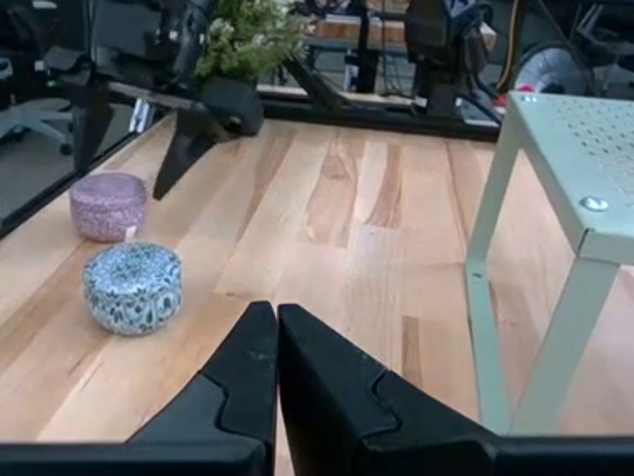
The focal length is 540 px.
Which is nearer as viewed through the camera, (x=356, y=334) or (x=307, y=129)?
(x=356, y=334)

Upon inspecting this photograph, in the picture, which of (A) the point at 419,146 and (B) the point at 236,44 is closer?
(B) the point at 236,44

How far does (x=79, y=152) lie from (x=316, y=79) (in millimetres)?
406

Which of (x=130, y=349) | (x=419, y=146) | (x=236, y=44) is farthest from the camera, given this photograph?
(x=419, y=146)

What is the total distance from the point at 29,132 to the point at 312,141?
303.4 centimetres

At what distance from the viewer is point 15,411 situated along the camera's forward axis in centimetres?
26.9

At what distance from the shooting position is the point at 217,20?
56.2cm

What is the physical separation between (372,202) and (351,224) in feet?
0.18

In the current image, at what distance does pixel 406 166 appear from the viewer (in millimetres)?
644

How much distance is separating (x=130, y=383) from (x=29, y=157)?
2980 millimetres

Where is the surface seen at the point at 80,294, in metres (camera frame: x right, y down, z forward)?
(-0.166, 0.040, 0.363)

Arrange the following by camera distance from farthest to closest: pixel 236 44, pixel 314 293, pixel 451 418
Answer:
1. pixel 236 44
2. pixel 314 293
3. pixel 451 418

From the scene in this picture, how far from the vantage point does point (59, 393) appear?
284 mm

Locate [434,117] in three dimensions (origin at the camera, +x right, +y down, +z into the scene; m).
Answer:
(0.153, -0.160, 0.756)

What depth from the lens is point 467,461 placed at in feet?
0.14

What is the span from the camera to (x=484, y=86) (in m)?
0.75

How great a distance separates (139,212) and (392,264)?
20.8 centimetres

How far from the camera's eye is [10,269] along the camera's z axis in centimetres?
37.9

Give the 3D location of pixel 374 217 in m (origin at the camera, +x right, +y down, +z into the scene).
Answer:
(0.051, -0.018, 0.518)

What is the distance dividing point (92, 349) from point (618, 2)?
433.9 cm

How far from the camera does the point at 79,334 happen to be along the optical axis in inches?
12.92

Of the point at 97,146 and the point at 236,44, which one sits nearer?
the point at 97,146

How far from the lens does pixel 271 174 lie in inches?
23.14
